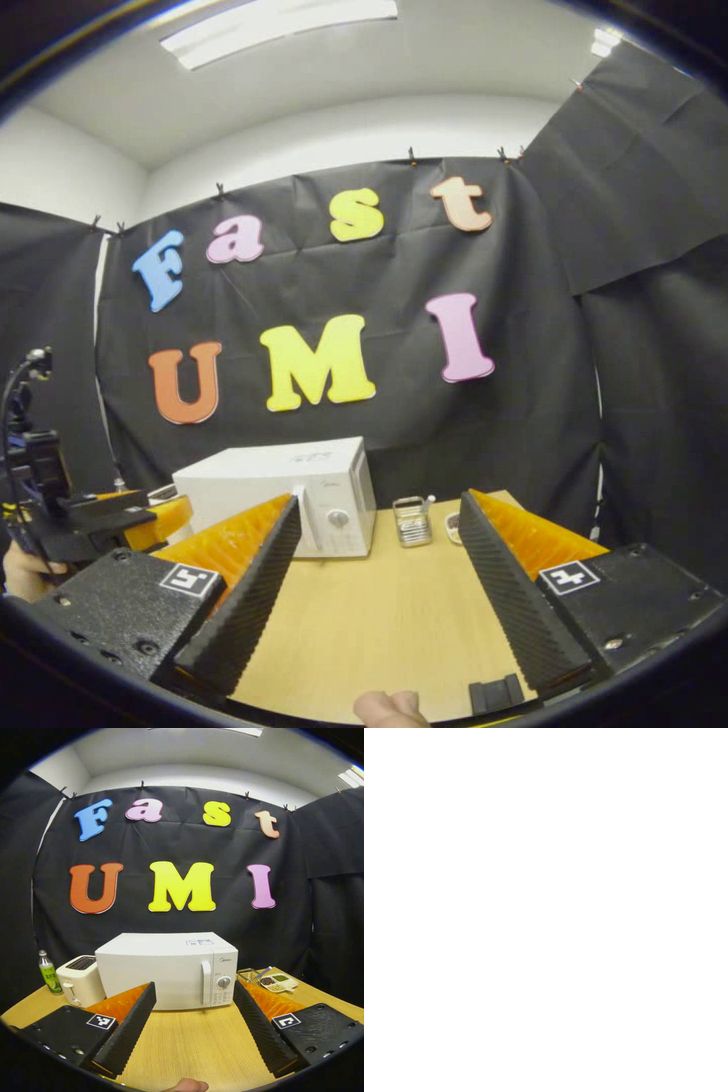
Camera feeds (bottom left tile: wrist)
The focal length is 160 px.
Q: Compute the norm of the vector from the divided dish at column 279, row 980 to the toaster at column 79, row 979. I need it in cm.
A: 71.4 cm
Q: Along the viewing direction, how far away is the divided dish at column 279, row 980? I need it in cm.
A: 51.6 cm
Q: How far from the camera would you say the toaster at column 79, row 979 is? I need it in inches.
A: 13.3 in
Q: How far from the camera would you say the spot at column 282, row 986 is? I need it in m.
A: 0.470 m
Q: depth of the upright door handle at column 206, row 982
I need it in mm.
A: 385 mm
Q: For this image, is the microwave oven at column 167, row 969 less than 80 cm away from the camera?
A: yep
